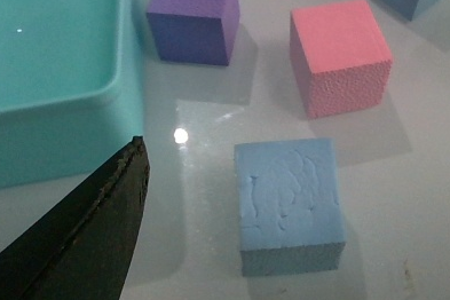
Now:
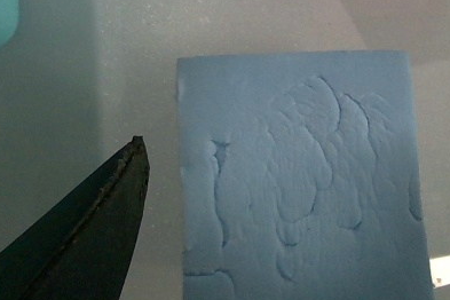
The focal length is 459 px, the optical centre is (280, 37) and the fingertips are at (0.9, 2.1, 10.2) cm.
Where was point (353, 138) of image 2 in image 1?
[309, 174]
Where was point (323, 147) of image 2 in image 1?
[296, 177]
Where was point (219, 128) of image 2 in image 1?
[253, 171]
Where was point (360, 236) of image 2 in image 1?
[313, 212]
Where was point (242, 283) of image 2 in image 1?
[264, 230]
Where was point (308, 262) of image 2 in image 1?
[292, 223]
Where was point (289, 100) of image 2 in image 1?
[282, 159]
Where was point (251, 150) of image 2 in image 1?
[266, 179]
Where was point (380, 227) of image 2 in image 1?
[322, 208]
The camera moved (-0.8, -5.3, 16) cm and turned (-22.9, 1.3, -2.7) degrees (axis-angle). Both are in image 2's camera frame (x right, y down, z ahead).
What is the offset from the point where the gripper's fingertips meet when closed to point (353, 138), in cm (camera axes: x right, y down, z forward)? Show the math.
Match in image 1: (309, 174)
Lens distortion: small
Without the rotation = (309, 174) rotated by (22.9, -1.3, 2.7) degrees = (296, -13)
Parallax in y = -13 − 138 = -151 px
Pixels from centre = -13 − 37 = -50 px
Depth = (focal length × move down − pixels from centre × move ahead) ÷ parallax = (459 × (-5.3) − (-50) × 16) ÷ (-151) = (-2432.7 − (-800)) ÷ (-151) = -1632.7 ÷ (-151) = 10.8 cm
Right of the camera = (x − centre x) × depth ÷ focal length = (353 − 280) × 10.8 ÷ 459 = 1.7 cm
Down from the camera = (y − centre y) × depth ÷ focal length = (138 − 37) × 10.8 ÷ 459 = 2.4 cm
From the fingertips = (right, down, depth) − fingertips = (1.7, 2.4, 10.8) − (0.9, 2.1, 10.2) = (0.8, 0.3, 0.6) cm
Between the fingers? yes
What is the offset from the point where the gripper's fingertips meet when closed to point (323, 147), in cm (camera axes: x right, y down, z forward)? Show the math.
Match in image 1: (296, 177)
Lens distortion: small
Without the rotation = (296, 177) rotated by (22.9, -1.3, 2.7) degrees = (283, -10)
Parallax in y = -10 − 147 = -157 px
Pixels from centre = -10 − 37 = -47 px
Depth = (focal length × move down − pixels from centre × move ahead) ÷ parallax = (459 × (-5.3) − (-47) × 16) ÷ (-157) = (-2432.7 − (-752)) ÷ (-157) = -1680.7 ÷ (-157) = 10.7 cm
Right of the camera = (x − centre x) × depth ÷ focal length = (323 − 280) × 10.7 ÷ 459 = 1.0 cm
Down from the camera = (y − centre y) × depth ÷ focal length = (147 − 37) × 10.7 ÷ 459 = 2.6 cm
From the fingertips = (right, down, depth) − fingertips = (1.0, 2.6, 10.7) − (0.9, 2.1, 10.2) = (0.1, 0.5, 0.5) cm
Between the fingers? yes
